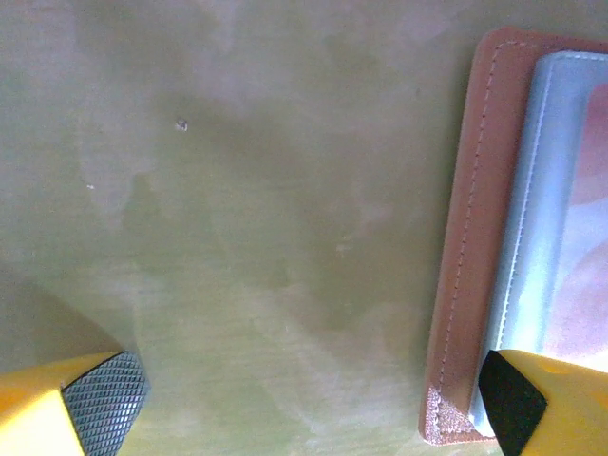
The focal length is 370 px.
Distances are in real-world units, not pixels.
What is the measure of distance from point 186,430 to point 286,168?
0.071 m

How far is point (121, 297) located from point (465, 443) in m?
0.103

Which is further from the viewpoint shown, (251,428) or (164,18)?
(251,428)

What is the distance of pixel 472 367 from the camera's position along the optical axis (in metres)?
0.095

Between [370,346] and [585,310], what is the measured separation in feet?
0.174

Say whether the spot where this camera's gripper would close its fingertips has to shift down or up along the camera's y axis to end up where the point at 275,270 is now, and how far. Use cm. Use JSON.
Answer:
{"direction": "up", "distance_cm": 2.0}

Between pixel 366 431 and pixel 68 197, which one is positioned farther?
pixel 366 431

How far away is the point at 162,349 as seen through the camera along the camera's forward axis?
88 mm

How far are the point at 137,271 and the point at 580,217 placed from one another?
0.332 feet

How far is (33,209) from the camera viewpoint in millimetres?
78

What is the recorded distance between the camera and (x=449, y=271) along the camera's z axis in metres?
0.091

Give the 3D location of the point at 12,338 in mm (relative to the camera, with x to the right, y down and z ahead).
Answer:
(-65, 25, 83)

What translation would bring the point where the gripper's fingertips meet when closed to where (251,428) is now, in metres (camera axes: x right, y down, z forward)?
(-0.015, 0.023, 0.001)

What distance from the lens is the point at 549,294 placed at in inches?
3.48

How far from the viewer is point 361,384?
3.86 inches

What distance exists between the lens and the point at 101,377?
7.9 cm

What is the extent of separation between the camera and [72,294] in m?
0.083

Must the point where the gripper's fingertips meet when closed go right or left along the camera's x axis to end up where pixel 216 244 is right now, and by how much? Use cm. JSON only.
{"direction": "left", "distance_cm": 2.1}

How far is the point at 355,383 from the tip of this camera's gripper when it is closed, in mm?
17

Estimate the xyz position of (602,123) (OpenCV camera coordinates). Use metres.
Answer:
(0.064, -0.022, 0.080)

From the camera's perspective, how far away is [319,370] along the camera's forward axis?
96 millimetres

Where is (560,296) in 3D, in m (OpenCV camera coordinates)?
(0.062, 0.017, 0.089)

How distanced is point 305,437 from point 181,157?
0.079m

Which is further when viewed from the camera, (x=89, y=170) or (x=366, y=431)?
(x=366, y=431)
